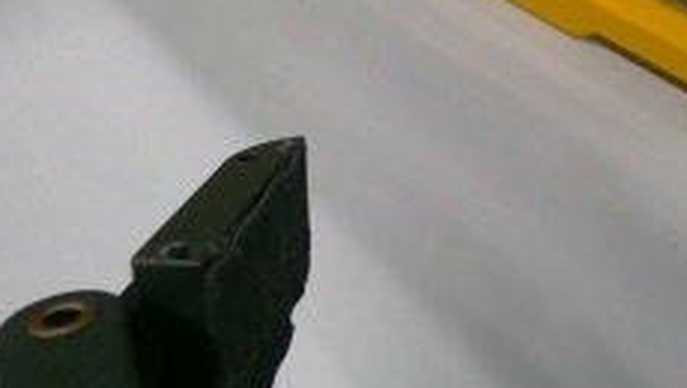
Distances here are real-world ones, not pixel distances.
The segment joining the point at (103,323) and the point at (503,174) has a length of 165 mm.
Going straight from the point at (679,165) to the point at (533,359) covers 81 mm.
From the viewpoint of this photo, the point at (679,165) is 197 mm away.
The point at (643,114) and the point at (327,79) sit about 122 mm from each other.
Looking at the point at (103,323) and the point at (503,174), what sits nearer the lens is the point at (103,323).
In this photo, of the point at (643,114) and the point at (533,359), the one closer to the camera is the point at (533,359).
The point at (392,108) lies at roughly 243 mm from the camera.
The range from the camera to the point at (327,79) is 260 mm.
